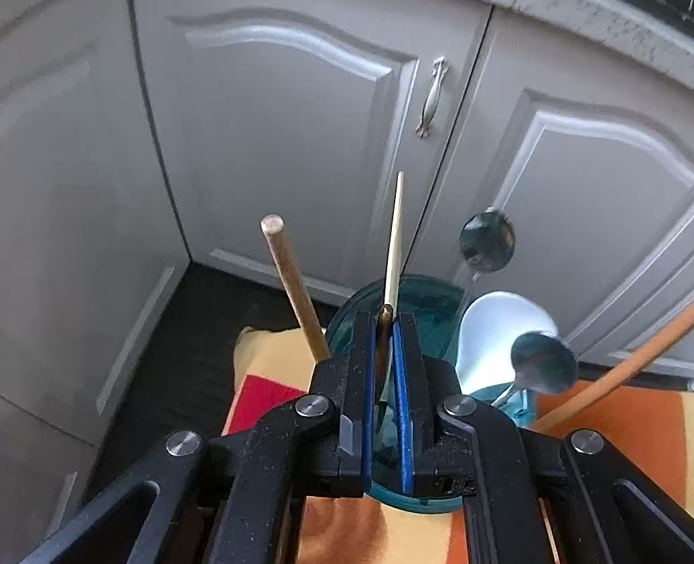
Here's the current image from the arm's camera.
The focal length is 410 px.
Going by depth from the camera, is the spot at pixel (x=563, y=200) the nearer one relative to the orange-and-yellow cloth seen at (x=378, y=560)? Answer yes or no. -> no
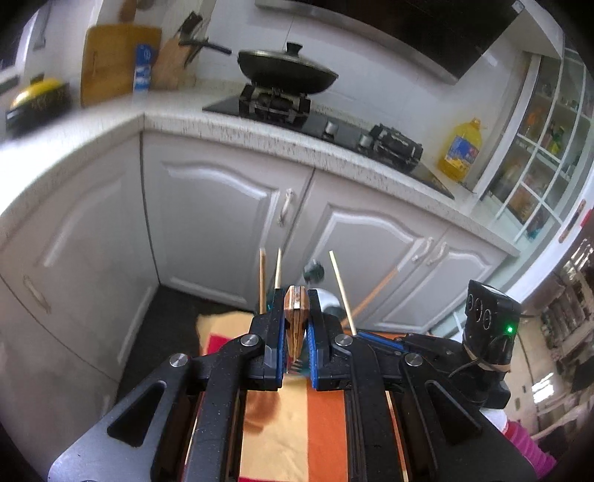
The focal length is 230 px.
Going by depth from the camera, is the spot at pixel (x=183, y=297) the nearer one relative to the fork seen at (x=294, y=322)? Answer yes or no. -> no
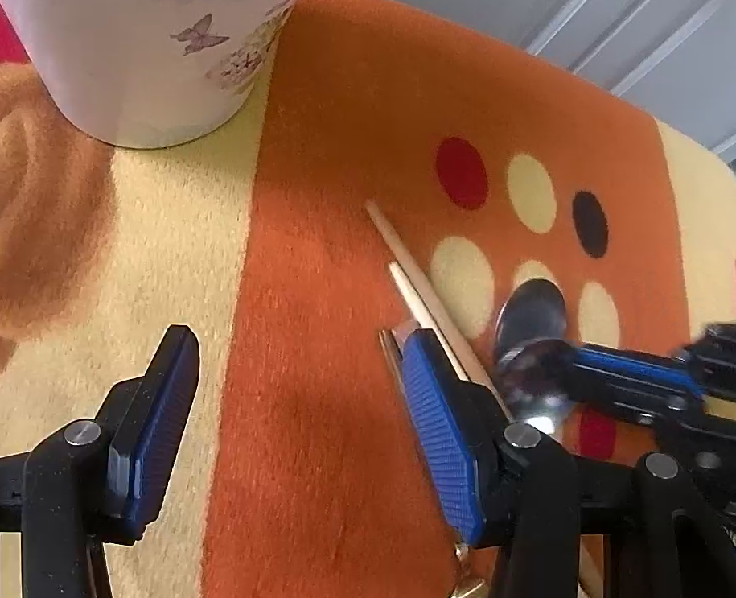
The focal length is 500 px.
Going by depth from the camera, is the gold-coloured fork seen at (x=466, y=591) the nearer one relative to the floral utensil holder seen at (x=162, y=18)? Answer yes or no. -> no
